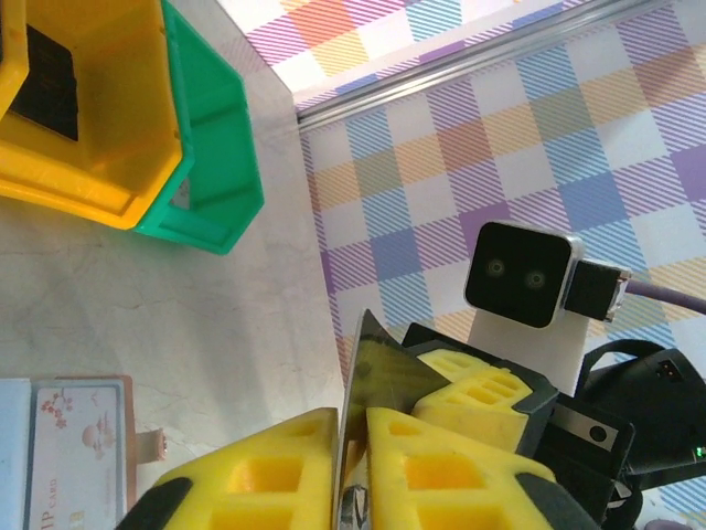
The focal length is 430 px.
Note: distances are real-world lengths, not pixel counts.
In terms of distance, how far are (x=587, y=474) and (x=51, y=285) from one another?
12.19 inches

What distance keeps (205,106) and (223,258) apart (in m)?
0.160

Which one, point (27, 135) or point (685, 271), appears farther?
point (685, 271)

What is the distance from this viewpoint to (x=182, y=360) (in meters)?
0.373

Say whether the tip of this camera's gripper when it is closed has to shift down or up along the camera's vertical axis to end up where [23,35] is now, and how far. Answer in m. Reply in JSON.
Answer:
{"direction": "up", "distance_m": 0.145}

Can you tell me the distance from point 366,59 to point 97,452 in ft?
2.553

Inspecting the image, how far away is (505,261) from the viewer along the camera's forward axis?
0.193 metres

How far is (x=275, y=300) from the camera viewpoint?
572mm

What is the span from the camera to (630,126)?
2.454 feet

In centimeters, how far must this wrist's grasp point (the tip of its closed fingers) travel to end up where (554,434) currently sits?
12.5

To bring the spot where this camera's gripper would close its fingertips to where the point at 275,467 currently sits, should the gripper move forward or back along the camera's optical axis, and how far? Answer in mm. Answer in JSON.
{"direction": "back", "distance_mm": 22}

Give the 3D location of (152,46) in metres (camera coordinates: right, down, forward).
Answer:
(-0.145, -0.164, 0.321)

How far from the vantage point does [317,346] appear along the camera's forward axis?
2.191 feet

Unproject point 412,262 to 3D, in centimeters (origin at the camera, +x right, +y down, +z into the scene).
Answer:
(12.4, -0.8, 82.5)

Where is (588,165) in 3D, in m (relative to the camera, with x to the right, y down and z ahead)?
(0.427, -0.179, 0.758)

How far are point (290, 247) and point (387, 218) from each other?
266 millimetres

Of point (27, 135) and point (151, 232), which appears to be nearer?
point (27, 135)

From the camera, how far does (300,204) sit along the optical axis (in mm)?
755

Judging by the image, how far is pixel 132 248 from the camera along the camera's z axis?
0.351 metres

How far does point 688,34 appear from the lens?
0.746 metres

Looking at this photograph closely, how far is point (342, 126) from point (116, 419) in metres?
0.777

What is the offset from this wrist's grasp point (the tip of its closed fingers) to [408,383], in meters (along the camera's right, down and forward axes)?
(0.015, -0.005, 0.019)

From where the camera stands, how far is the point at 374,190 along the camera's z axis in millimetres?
880

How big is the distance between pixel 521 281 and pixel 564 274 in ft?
0.057

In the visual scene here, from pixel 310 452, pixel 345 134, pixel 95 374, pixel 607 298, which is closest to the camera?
pixel 310 452

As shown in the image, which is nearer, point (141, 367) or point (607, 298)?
point (607, 298)

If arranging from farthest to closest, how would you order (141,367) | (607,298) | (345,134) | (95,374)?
1. (345,134)
2. (141,367)
3. (95,374)
4. (607,298)
